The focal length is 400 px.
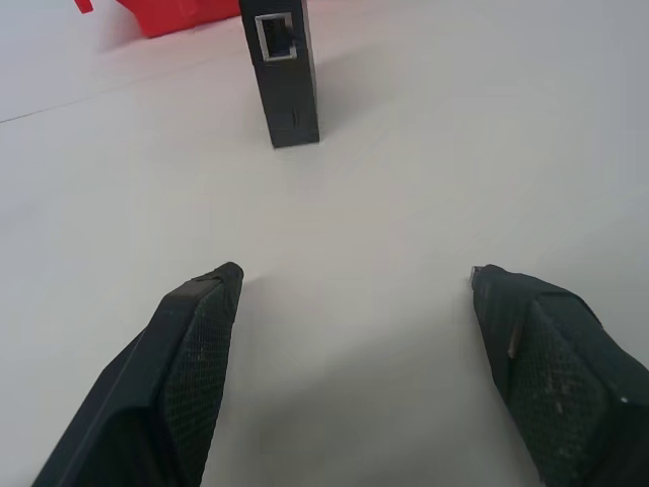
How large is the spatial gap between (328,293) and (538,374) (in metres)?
0.05

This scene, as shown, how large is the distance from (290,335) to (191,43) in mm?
207

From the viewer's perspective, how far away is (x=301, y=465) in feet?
0.27

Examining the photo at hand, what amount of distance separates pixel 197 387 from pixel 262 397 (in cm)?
2.5

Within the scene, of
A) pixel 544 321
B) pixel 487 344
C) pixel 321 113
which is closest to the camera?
pixel 544 321

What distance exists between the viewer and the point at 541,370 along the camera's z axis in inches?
2.70

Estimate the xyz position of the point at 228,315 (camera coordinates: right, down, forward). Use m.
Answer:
(-0.023, 0.017, 0.096)

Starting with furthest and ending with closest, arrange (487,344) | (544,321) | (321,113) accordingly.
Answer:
1. (321,113)
2. (487,344)
3. (544,321)

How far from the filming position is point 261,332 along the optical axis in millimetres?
102

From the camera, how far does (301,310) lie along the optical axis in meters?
0.10

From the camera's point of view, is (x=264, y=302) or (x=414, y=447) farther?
(x=264, y=302)

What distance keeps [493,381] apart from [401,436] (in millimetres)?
24

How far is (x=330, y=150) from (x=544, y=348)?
0.10 meters

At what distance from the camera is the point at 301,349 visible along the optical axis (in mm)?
98

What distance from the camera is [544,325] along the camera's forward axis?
67 mm

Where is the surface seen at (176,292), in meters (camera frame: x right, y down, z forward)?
(-0.029, 0.009, 0.079)

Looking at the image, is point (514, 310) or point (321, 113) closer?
point (514, 310)

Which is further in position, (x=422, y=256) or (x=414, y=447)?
(x=422, y=256)

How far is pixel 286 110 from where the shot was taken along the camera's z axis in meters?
0.15

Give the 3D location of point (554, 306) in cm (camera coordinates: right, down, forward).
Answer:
(4.0, 1.1, 6.9)

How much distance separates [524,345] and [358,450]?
0.130 feet

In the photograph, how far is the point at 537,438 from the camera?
0.07 meters

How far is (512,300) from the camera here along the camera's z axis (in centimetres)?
7.9
